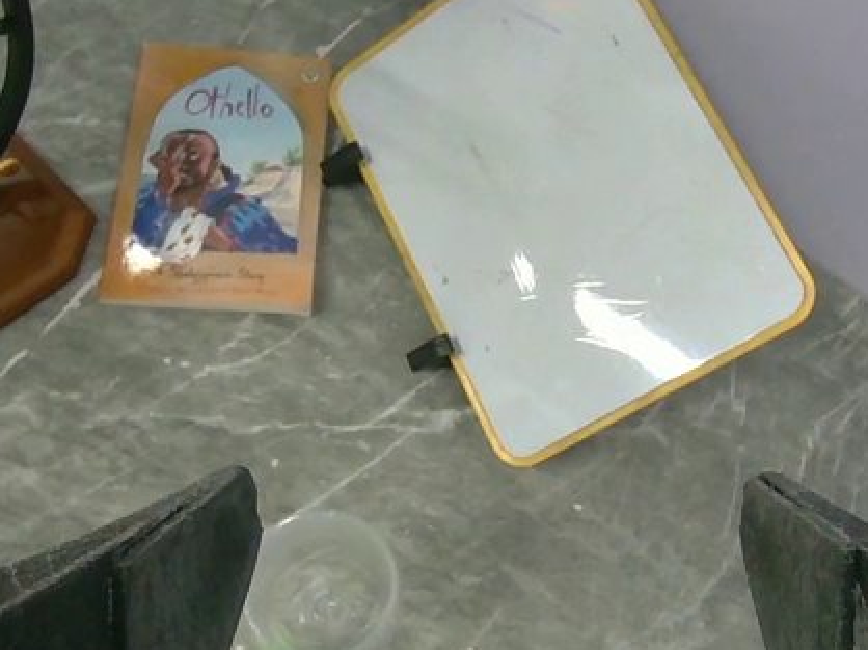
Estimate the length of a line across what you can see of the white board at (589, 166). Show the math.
True size ~ 20.9 cm
Edge pixels: (409, 264), (709, 102)
Size in pixels = sqrt((709 - 409)**2 + (264 - 102)**2) = 341 px
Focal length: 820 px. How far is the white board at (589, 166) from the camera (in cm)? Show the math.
Depth = focal length * true size / size in pixels = 820 * 20.9 / 341 = 50.3 cm
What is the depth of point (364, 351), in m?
0.532
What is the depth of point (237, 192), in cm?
54.1
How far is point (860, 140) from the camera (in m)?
0.526
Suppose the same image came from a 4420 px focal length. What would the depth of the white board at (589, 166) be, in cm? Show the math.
Depth = focal length * true size / size in pixels = 4420 * 20.9 / 341 = 270.9 cm
